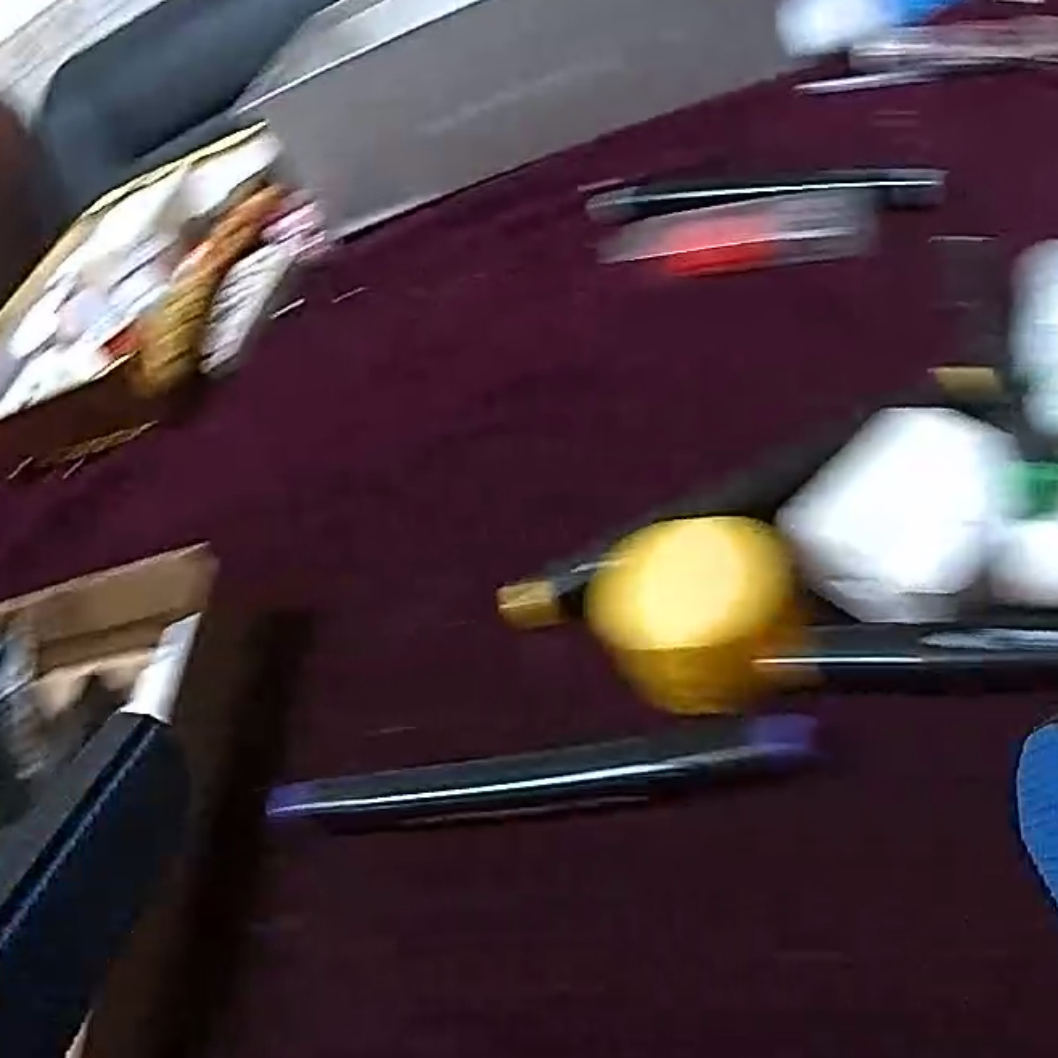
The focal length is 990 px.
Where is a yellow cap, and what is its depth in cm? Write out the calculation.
Position in the image: (698, 613)
Opposite edges: (674, 519), (716, 712)
Apparent span = √((716 − 674)² + (712 − 519)²) = 198 px
Actual span ≈ 4.8 cm
Depth = focal length × actual span / apparent span = 990 × 4.8 / 198 = 24.0 cm
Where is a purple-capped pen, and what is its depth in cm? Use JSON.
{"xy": [553, 782], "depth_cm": 22.9}
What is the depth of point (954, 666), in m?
0.20
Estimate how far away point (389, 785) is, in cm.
24.4
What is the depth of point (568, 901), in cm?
21.4
